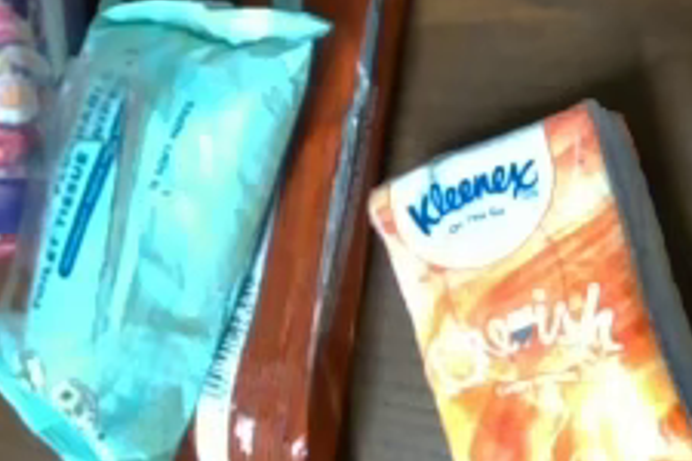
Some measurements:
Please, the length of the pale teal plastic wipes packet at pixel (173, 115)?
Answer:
roughly 4.6 inches
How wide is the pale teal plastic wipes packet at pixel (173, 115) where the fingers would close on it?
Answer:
roughly 2.0 inches
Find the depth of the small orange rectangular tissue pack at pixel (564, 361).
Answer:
roughly 7.7 inches
